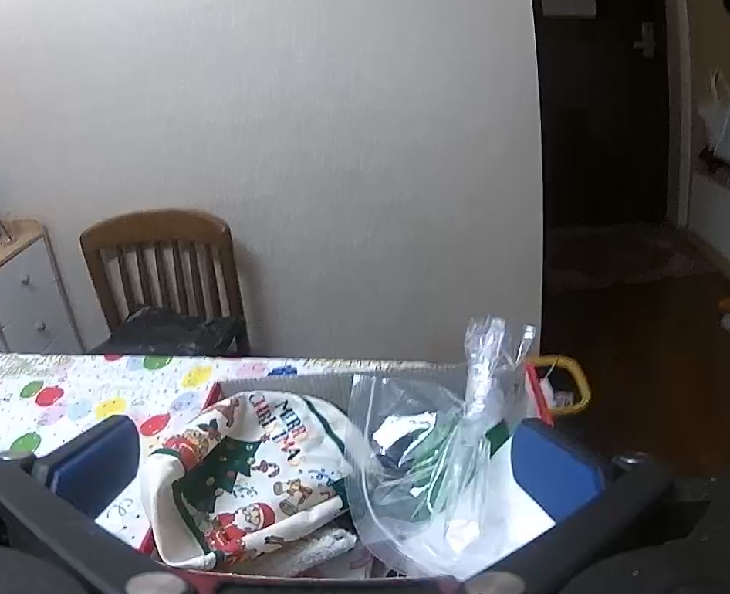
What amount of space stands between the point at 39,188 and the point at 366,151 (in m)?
0.835

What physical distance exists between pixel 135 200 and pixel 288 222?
1.250ft

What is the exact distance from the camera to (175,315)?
1.329m

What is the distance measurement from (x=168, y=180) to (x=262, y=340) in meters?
0.462

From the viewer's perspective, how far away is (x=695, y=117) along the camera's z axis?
235.7cm

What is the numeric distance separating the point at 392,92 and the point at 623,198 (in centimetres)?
200.8

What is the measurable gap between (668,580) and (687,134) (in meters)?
2.926

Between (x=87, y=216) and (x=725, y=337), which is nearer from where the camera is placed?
(x=87, y=216)

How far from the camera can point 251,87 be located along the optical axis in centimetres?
117.1

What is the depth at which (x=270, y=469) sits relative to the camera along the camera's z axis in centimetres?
37.0

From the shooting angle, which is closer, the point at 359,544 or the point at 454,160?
the point at 359,544

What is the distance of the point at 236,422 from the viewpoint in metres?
0.384

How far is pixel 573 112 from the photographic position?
254.6 centimetres

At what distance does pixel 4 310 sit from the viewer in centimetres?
113.6

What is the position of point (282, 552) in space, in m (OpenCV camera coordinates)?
(-0.051, 0.162, 0.336)

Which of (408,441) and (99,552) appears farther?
(408,441)

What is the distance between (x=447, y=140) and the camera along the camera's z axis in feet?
3.950

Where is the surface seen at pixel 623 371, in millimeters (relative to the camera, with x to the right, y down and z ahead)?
(850, 244, 1748)

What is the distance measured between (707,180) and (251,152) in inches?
86.14

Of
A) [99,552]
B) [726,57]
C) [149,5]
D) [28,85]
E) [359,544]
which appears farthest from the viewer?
[726,57]

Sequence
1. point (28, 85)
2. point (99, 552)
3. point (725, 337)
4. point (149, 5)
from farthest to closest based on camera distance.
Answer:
point (725, 337) > point (28, 85) > point (149, 5) > point (99, 552)

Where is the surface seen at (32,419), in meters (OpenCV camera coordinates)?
(-0.402, 0.152, 0.605)

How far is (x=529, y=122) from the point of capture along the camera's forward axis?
1177 mm
